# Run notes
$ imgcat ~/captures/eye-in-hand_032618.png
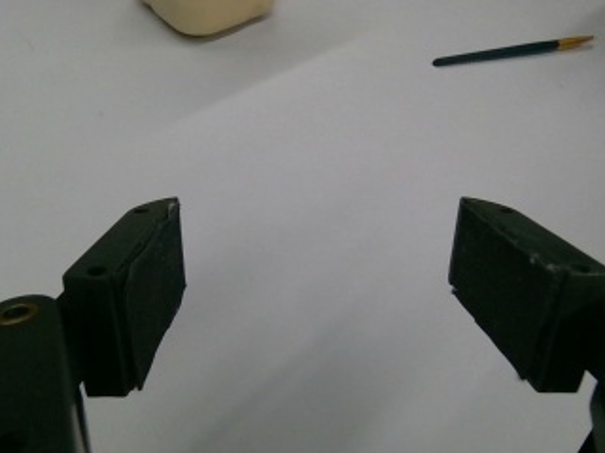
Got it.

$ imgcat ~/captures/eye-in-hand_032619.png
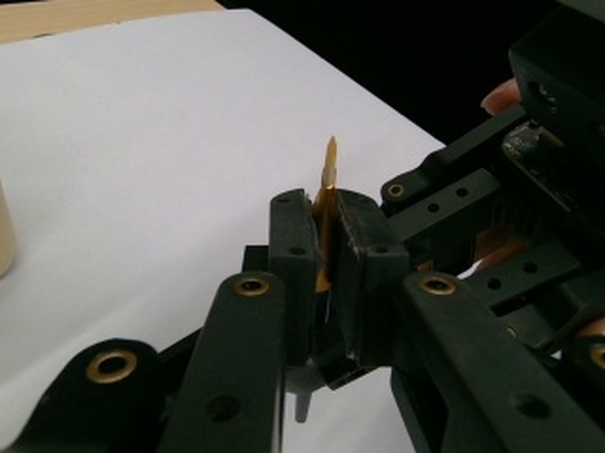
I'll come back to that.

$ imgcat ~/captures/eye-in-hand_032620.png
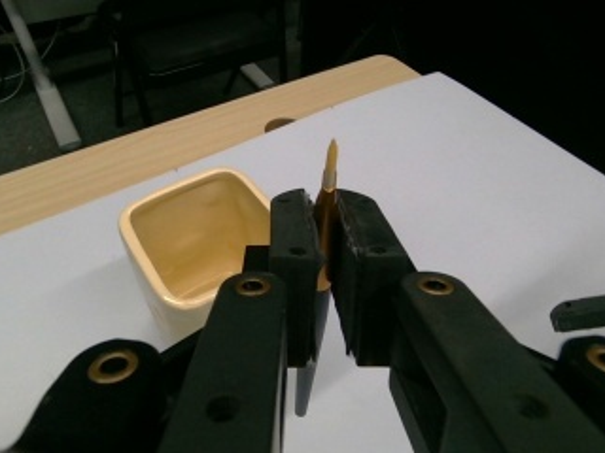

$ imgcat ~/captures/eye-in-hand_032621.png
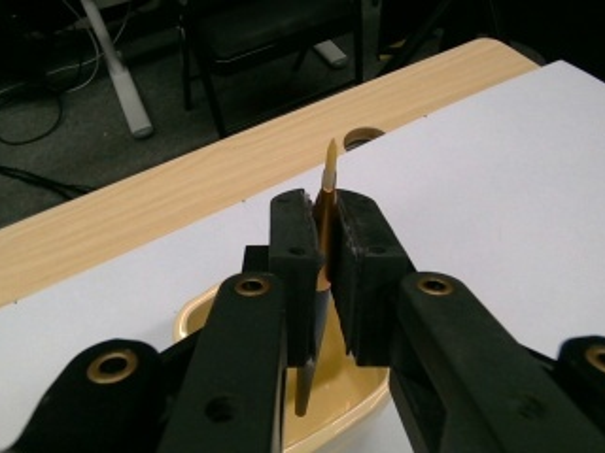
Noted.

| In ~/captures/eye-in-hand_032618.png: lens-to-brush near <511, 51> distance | 30.9 centimetres. |
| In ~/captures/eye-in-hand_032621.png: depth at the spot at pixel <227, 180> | 40.9 centimetres. |
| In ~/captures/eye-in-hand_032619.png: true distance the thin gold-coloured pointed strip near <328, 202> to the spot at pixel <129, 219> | 19.7 centimetres. |
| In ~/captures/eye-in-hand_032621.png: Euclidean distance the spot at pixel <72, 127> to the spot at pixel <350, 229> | 157.8 centimetres. |
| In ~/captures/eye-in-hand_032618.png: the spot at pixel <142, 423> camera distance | 14.3 centimetres. |
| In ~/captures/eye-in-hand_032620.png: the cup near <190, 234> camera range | 28.4 centimetres. |
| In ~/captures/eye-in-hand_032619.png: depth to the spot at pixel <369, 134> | 43.3 centimetres. |
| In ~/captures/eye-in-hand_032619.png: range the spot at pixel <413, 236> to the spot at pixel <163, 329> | 16.0 centimetres. |
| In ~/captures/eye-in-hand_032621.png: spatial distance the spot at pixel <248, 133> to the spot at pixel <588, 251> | 33.3 centimetres. |
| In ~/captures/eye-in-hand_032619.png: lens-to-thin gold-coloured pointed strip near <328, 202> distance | 11.1 centimetres. |
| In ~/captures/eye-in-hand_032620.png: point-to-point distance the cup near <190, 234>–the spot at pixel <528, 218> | 33.2 centimetres. |
